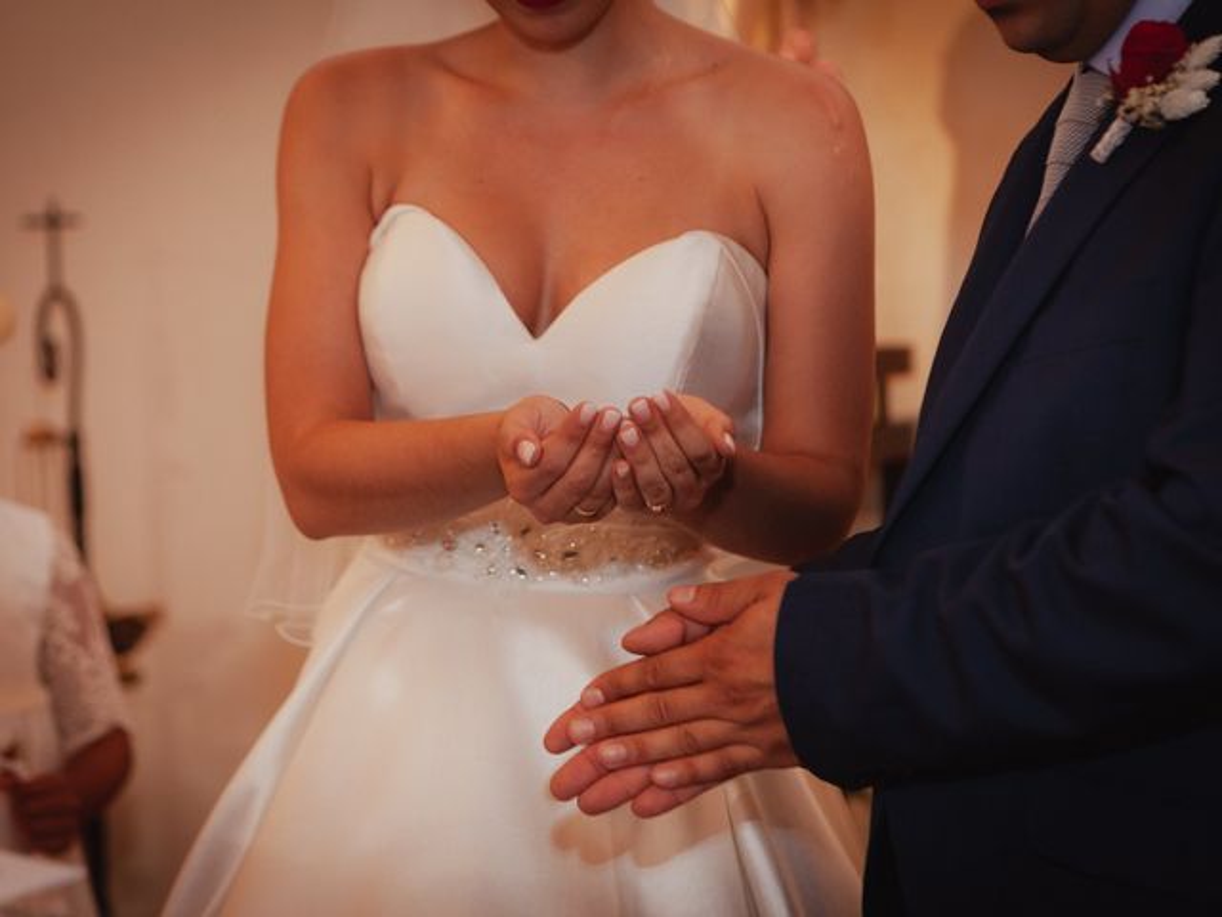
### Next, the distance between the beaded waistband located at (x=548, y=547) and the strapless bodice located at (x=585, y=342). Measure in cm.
About 14.6 cm.

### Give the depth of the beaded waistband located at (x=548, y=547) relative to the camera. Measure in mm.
About 1573 mm.

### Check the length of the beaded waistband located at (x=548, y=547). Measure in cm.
About 22.4 cm.

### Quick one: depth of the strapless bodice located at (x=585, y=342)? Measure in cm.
About 155.0 cm.

